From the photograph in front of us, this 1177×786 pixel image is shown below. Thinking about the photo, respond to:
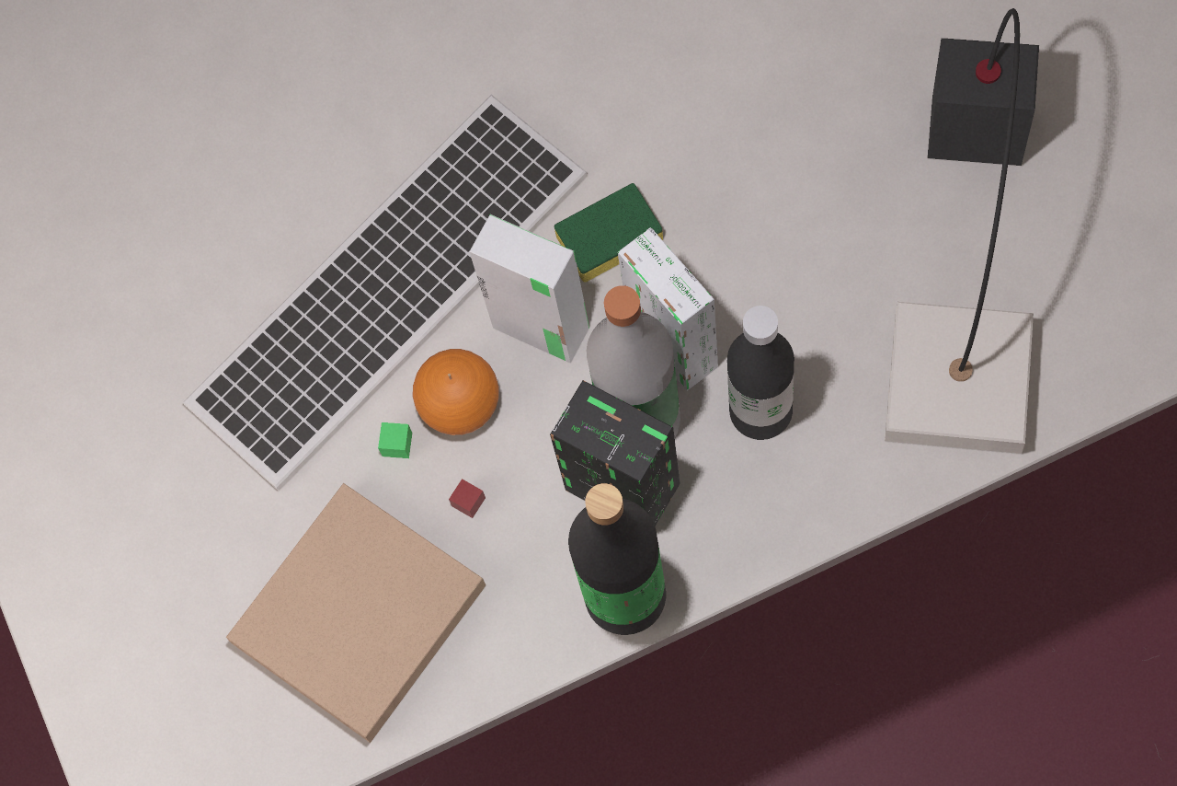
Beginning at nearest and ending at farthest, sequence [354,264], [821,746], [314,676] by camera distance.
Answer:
[314,676] < [354,264] < [821,746]

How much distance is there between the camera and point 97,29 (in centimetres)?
238.3

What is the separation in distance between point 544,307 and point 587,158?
0.248 meters

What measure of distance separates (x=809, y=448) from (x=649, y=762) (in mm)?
668

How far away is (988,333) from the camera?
2.166 meters

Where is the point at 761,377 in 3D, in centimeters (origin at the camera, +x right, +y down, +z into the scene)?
(15.3, -1.3, 203.9)

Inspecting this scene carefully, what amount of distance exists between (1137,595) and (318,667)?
1089 mm

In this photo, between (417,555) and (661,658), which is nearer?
(417,555)

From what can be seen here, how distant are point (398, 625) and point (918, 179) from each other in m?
0.666

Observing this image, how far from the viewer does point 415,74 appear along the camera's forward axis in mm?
2339

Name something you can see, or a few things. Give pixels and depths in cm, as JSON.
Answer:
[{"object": "bottle", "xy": [634, 357], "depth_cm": 198.1}, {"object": "box", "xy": [357, 612], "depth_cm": 212.7}]

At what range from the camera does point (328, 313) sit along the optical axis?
224.0 cm

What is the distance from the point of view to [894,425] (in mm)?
2143

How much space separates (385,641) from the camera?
6.943 ft

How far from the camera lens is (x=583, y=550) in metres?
1.943

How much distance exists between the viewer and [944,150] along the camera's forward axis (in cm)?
224.4

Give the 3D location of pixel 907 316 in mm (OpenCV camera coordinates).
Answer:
(300, -72, 2178)

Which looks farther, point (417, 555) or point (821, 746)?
point (821, 746)
